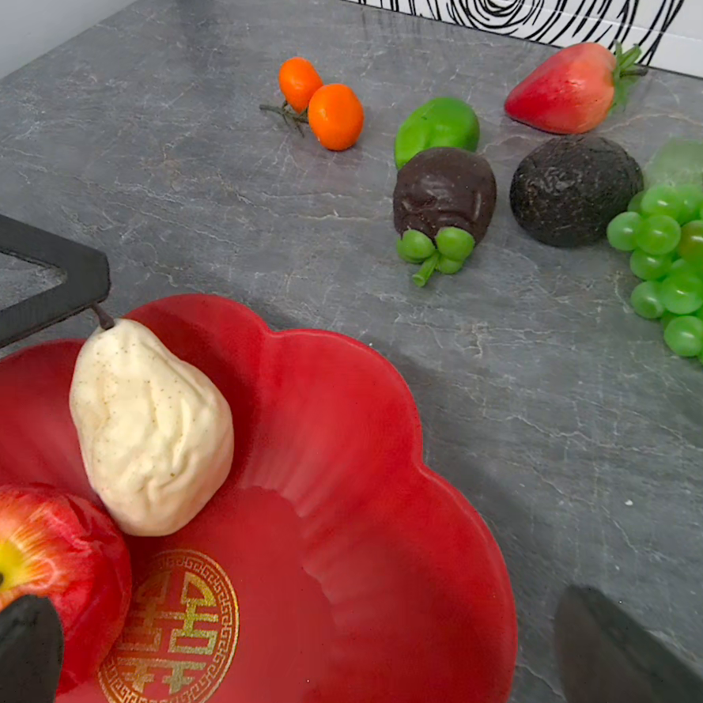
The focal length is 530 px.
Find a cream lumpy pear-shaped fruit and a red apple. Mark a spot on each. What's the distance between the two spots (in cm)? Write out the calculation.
Cream lumpy pear-shaped fruit: at (150, 413), depth ≈ 20.2 cm
Red apple: at (29, 542), depth ≈ 18.1 cm
Offset across the image ≈ 5.1 cm
Depth offset = 20.2 - 18.1 = 2.1 cm
Total distance = √(offset across the image² + depth offset²) = √(5.1² + 2.1²) = 5.5 cm
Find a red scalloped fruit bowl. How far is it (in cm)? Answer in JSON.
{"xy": [314, 657], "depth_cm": 20.7}
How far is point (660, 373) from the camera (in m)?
0.267
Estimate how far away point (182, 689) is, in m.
0.205
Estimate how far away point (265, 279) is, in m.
0.336
